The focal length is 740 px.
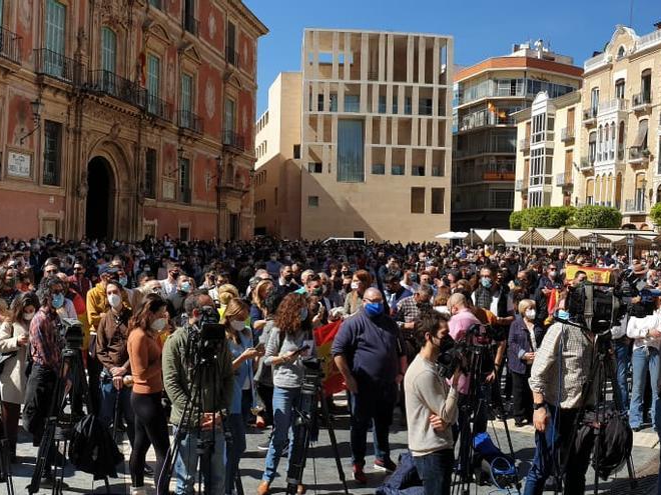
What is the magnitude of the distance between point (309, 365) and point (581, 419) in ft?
7.24

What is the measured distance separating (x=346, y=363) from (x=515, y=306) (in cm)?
526

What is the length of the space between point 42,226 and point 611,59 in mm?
39861

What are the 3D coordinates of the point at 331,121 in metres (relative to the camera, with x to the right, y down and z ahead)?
(0.06, -10.42, 61.49)

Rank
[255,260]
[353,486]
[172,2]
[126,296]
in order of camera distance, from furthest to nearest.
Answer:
[172,2]
[255,260]
[126,296]
[353,486]

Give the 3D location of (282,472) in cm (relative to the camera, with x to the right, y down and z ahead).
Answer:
(-46, 221, 732)

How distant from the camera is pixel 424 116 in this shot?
6219 cm

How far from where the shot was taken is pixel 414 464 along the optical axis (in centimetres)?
554

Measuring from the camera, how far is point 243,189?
44.2m

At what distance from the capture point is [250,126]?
150ft

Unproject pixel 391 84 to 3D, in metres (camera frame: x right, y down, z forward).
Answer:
(5.02, -13.50, 61.37)

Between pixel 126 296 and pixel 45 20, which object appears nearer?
pixel 126 296

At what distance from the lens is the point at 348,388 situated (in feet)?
23.9

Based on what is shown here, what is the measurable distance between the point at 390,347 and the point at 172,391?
2.30m

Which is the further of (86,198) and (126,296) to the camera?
(86,198)

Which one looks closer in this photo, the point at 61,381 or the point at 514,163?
the point at 61,381

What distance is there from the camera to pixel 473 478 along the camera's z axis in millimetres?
6880

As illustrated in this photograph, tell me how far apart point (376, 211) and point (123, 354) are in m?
54.6

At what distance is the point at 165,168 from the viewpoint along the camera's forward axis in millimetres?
34030

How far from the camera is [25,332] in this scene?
7170 millimetres

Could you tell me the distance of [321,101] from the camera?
202 ft

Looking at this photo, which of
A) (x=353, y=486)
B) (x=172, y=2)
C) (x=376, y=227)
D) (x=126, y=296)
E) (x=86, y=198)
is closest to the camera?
(x=353, y=486)

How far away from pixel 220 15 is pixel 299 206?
2385cm
